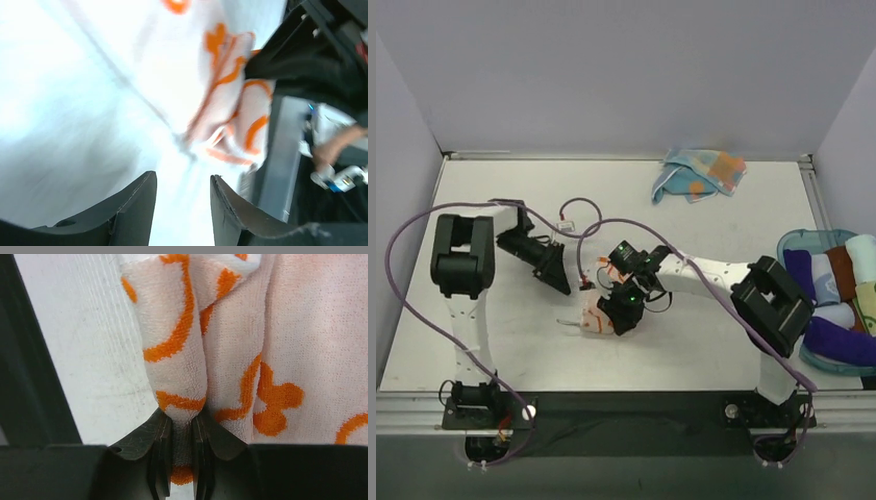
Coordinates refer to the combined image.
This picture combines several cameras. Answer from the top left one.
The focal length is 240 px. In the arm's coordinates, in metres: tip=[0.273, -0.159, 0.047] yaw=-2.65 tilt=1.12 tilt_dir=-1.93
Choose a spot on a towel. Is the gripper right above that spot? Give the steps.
Towel: at (232, 93)
Going straight down, the gripper lands at: (140, 168)
Gap right in the image ≈ 0.085 m
Gap up in the image ≈ 0.050 m
Image right, in the arm's axes = (cos(yaw), sin(yaw)) = (cos(-2.65), sin(-2.65)) = (-0.882, -0.472)
Image up, in the arm's axes = (-sin(yaw), cos(yaw)) = (0.472, -0.882)
Move = gap right * image right + gap up * image up = 0.085 * (-0.882, -0.472) + 0.050 * (0.472, -0.882) = (-0.051, -0.084) m
Target = tip + move = (0.273, -0.159) + (-0.051, -0.084) = (0.222, -0.243) m
Length of the move = sqrt((-0.051)^2 + (-0.084)^2) = 0.098 m
Lined up (within 0.02 m)? 0.098 >= 0.02, so no
